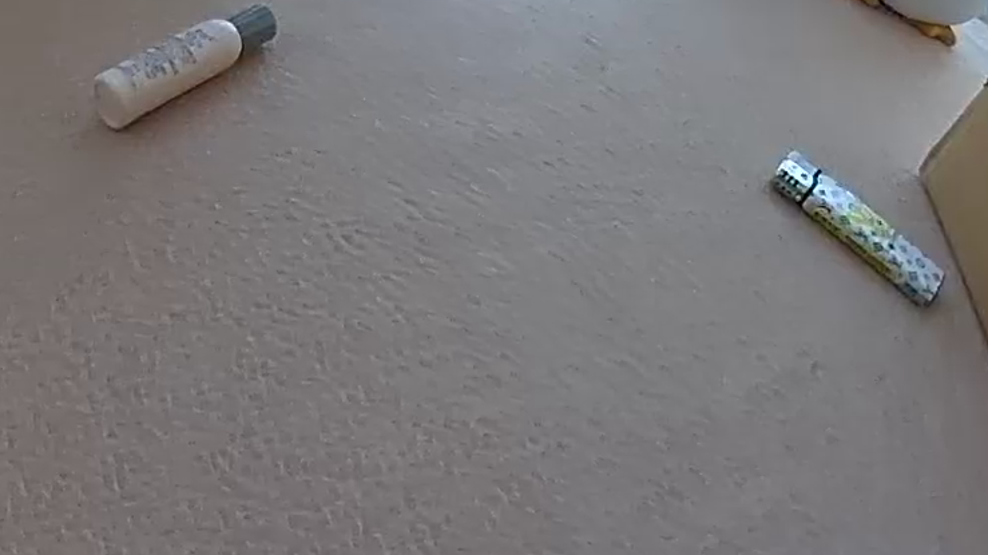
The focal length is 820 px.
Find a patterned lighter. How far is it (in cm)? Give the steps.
Position in the image: (798, 178)
Opposite edges: (779, 162), (938, 292)
Span in pixels = sqrt((938 - 779)^2 + (292 - 162)^2) = 205 px
Actual span: about 8.2 cm
Distance = focal length * actual span / span in pixels = 820 * 8.2 / 205 = 32.8 cm
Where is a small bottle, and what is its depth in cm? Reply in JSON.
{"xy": [189, 58], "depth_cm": 23.2}
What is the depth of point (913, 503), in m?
0.260
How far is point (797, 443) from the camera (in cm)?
25.5
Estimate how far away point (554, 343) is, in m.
0.243
